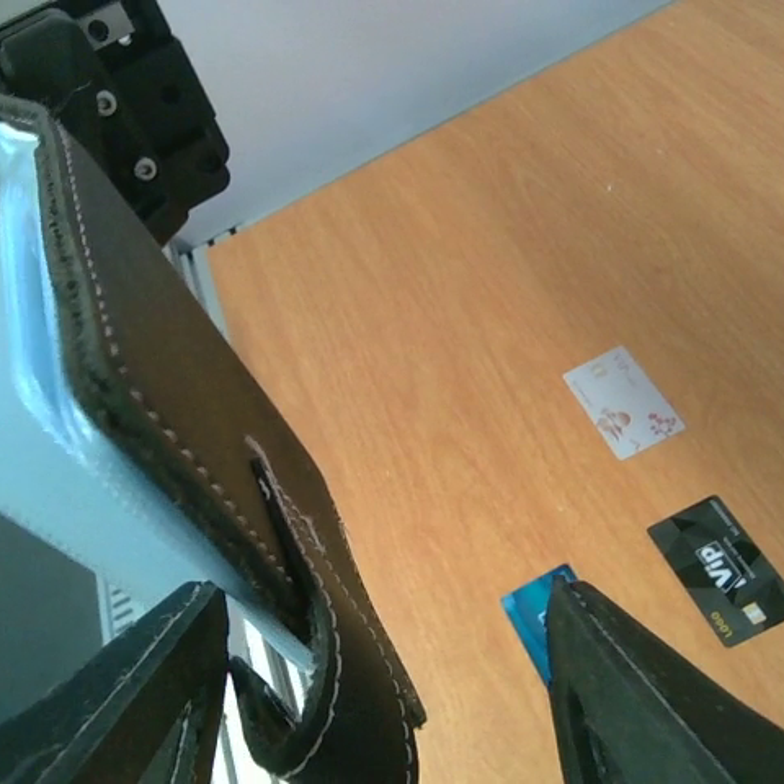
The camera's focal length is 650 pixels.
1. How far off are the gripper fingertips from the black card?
39.0 cm
